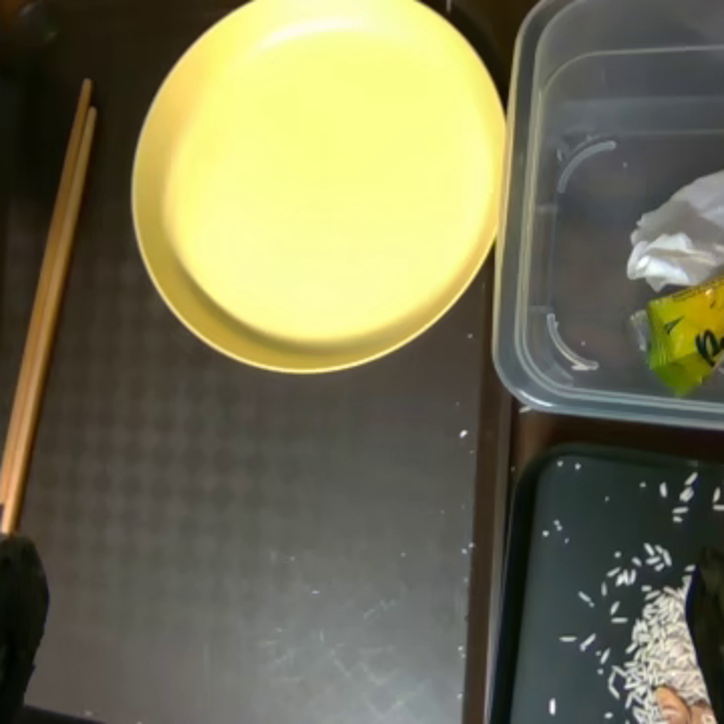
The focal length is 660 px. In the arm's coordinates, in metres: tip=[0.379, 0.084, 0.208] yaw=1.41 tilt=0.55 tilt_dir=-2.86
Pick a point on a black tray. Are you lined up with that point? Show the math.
Black tray: at (580, 491)
Going straight down, the gripper lands at: (477, 464)
Offset right in the image ~ 0.045 m
Offset up in the image ~ -0.011 m
Image right, in the arm's axes = (cos(yaw), sin(yaw)) = (cos(1.41), sin(1.41)) = (0.160, 0.987)
Image up, in the arm's axes = (-sin(yaw), cos(yaw)) = (-0.987, 0.160)
Move = offset right * image right + offset up * image up = 0.045 * (0.160, 0.987) + (-0.011) * (-0.987, 0.160) = (0.018, 0.043) m
Goal = tip + move = (0.379, 0.084) + (0.018, 0.043) = (0.397, 0.127) m
Length of the move = sqrt(0.018**2 + 0.043**2) = 0.047 m
Lined up (within 0.02 m)? 0.047 >= 0.02, so no
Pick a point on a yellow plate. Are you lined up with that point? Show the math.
Yellow plate: at (316, 171)
Going straight down, the gripper lands at: (477, 464)
Offset right in the image ~ -0.079 m
Offset up in the image ~ 0.141 m
Image right, in the arm's axes = (cos(yaw), sin(yaw)) = (cos(1.41), sin(1.41)) = (0.160, 0.987)
Image up, in the arm's axes = (-sin(yaw), cos(yaw)) = (-0.987, 0.160)
Move = offset right * image right + offset up * image up = -0.079 * (0.160, 0.987) + 0.141 * (-0.987, 0.160) = (-0.152, -0.055) m
Goal = tip + move = (0.379, 0.084) + (-0.152, -0.055) = (0.227, 0.029) m
Length of the move = sqrt((-0.152)**2 + (-0.055)**2) = 0.162 m
Lined up (within 0.02 m)? 0.162 >= 0.02, so no
